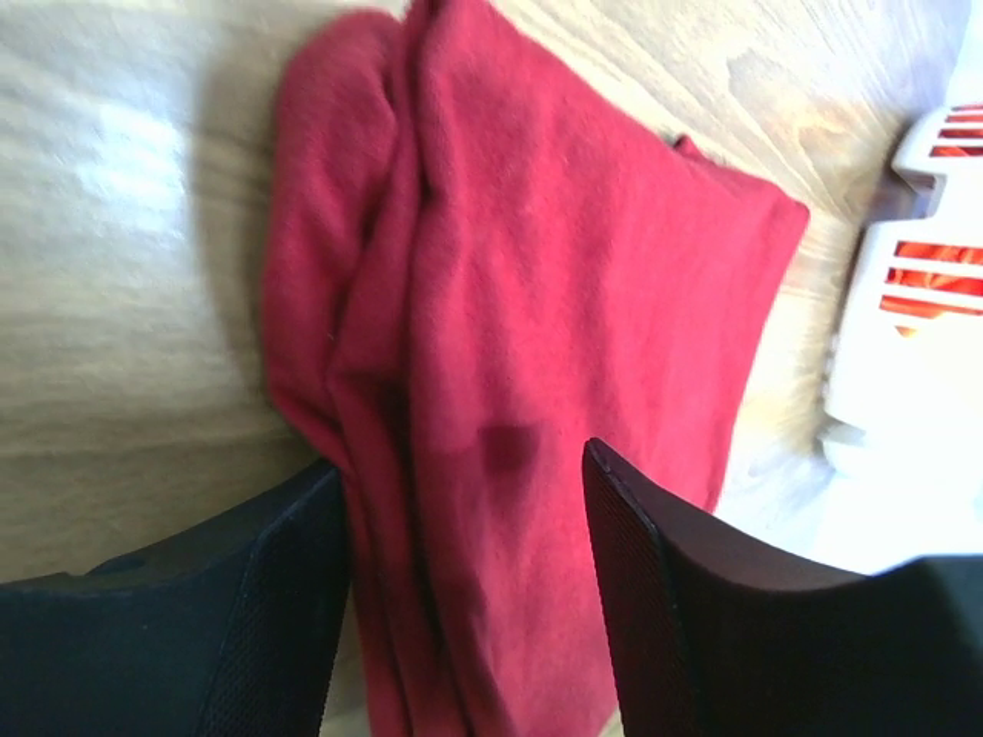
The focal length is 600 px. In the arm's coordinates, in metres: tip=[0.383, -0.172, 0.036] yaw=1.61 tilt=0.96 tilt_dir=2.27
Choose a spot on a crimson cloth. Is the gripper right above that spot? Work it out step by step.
Crimson cloth: at (507, 280)
Where the gripper would land: (469, 451)
Gap right in the picture ≈ 0.016 m
Gap up in the picture ≈ 0.040 m
Picture right, in the arm's axes = (cos(yaw), sin(yaw)) = (cos(1.61), sin(1.61)) = (-0.039, 0.999)
Picture up, in the arm's axes = (-sin(yaw), cos(yaw)) = (-0.999, -0.039)
Move = gap right × picture right + gap up × picture up = 0.016 × (-0.039, 0.999) + 0.040 × (-0.999, -0.039) = (-0.041, 0.014) m
New position = tip + move = (0.383, -0.172) + (-0.041, 0.014) = (0.342, -0.158) m
Length of the move = √((-0.041)² + 0.014²) = 0.043 m
Lined up (within 0.02 m)? 0.043 ≥ 0.02, so no
